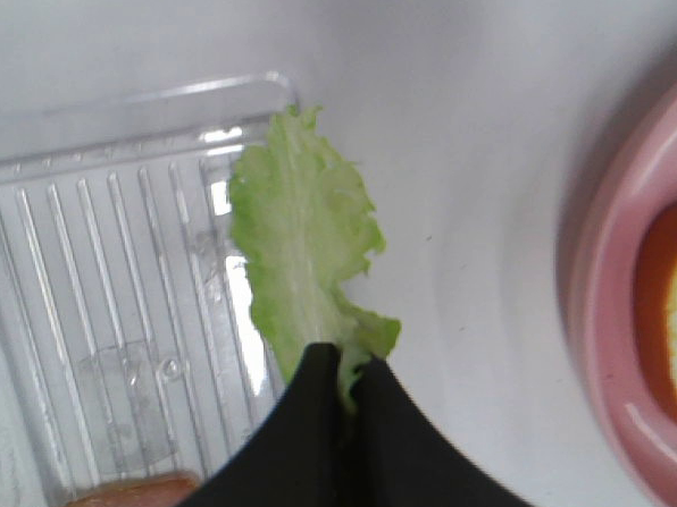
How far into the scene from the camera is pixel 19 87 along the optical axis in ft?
0.646

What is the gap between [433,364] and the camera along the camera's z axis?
23.1cm

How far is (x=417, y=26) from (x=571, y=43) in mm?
57

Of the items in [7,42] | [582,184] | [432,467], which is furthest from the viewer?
[582,184]

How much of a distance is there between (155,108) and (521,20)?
0.135 metres

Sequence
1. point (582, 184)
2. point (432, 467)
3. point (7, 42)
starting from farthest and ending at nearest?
point (582, 184) > point (7, 42) > point (432, 467)

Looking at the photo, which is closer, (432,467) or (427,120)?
(432,467)

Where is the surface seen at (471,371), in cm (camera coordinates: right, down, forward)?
(5.5, 4.8, 23.3)

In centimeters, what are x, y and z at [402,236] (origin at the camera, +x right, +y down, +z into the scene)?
(2.5, -0.7, 21.8)

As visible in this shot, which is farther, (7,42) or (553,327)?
(553,327)

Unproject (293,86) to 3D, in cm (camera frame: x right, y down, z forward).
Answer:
(-1.6, -6.1, 20.2)

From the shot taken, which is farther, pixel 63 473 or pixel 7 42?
pixel 63 473

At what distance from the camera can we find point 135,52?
0.196 meters

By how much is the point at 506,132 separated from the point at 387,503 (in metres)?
0.172

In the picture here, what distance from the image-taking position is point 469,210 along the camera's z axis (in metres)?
0.217

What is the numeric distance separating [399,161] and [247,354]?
97mm

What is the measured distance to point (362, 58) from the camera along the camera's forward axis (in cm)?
20.0

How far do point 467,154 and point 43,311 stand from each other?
17.2 centimetres

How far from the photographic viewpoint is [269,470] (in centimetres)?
7.3

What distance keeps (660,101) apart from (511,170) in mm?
56

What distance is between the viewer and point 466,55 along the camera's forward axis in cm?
20.2

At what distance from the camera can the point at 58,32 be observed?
0.634 feet

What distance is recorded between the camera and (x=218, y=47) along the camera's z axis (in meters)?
0.197
